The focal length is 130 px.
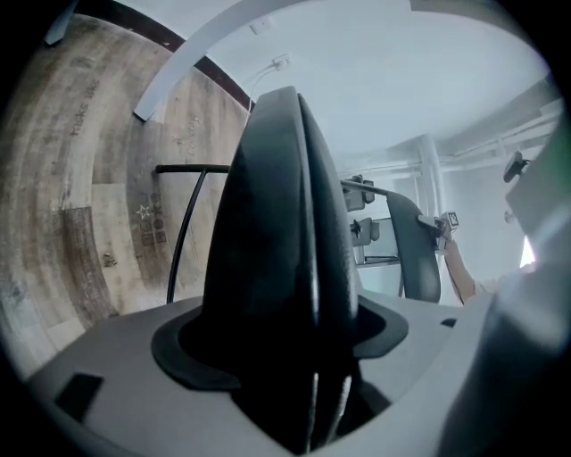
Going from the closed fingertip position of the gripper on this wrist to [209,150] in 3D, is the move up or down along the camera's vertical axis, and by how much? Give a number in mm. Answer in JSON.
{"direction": "up", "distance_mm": 380}

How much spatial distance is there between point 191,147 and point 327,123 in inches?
49.48

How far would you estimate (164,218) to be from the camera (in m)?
0.32

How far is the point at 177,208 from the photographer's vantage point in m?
0.36

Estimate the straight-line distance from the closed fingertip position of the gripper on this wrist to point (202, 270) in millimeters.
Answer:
436

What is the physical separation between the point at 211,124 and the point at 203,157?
0.20m

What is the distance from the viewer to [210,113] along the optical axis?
480mm

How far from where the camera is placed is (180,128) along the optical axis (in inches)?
13.96

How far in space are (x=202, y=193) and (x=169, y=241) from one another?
218 mm

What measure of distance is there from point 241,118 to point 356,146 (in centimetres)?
169.7

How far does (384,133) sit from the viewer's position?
4.095ft

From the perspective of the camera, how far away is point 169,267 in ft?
1.02

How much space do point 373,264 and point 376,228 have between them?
0.87 meters

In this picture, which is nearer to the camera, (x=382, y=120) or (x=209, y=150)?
(x=209, y=150)

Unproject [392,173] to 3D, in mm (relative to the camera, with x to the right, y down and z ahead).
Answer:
(1677, -810, 1654)

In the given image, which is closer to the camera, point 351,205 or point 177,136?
point 177,136

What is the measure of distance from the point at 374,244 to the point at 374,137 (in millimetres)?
1946

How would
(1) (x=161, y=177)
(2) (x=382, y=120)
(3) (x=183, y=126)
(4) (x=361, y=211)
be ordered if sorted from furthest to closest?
(4) (x=361, y=211) → (2) (x=382, y=120) → (3) (x=183, y=126) → (1) (x=161, y=177)

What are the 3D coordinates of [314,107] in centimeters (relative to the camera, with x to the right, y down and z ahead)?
(25.3, -95.4, 85.6)

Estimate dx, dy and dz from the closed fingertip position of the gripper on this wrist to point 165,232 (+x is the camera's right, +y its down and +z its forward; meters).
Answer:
(-0.348, -0.035, 0.206)

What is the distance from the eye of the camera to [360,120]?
1033 millimetres

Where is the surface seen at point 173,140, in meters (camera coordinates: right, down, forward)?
(-0.374, -0.293, 0.336)

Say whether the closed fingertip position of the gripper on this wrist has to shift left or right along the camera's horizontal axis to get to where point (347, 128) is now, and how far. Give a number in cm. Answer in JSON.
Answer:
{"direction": "right", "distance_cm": 69.1}

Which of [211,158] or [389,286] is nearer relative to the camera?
[211,158]

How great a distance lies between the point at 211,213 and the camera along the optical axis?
492 millimetres

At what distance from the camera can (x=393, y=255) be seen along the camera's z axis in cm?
228.1

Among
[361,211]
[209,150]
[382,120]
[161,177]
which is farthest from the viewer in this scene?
[361,211]
